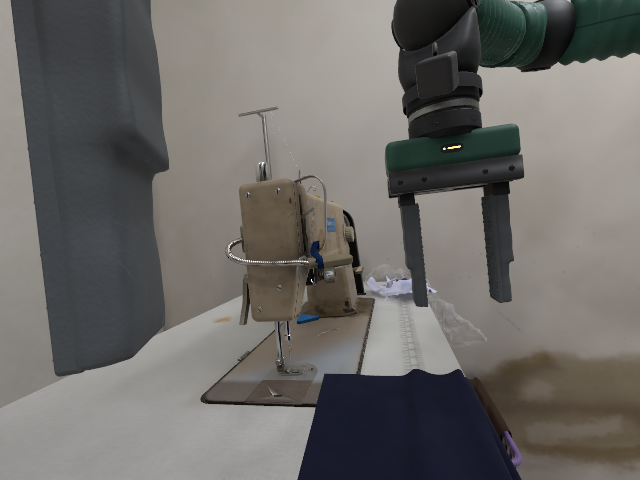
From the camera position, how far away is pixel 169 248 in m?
1.17

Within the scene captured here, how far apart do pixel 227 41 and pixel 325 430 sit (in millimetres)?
1226

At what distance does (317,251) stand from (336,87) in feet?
2.64

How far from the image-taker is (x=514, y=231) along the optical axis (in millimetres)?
908

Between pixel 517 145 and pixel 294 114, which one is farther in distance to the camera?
pixel 294 114

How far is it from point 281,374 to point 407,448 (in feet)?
0.62

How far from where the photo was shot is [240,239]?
1.364 ft

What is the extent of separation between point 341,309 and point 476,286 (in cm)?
51.8

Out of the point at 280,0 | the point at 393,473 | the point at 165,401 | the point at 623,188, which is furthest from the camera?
the point at 280,0

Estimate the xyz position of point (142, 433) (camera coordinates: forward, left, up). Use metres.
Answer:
(0.297, 0.171, -0.186)

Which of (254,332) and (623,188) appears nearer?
(254,332)

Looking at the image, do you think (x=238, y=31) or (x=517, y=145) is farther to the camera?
(x=238, y=31)

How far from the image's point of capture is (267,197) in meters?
0.36

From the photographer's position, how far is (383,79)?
0.97 meters

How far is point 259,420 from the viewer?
300 millimetres

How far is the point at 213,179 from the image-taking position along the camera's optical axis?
3.662ft

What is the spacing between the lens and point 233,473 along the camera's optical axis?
23.5 cm

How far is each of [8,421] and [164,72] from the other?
3.826 feet

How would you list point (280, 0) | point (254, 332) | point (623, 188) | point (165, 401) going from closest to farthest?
point (165, 401)
point (254, 332)
point (623, 188)
point (280, 0)

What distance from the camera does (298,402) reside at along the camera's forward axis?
0.32 metres

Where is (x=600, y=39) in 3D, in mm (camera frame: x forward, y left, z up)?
(406, -369, 264)

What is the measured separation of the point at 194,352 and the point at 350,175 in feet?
2.32

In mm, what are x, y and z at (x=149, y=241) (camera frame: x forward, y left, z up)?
(65, 36, 0)
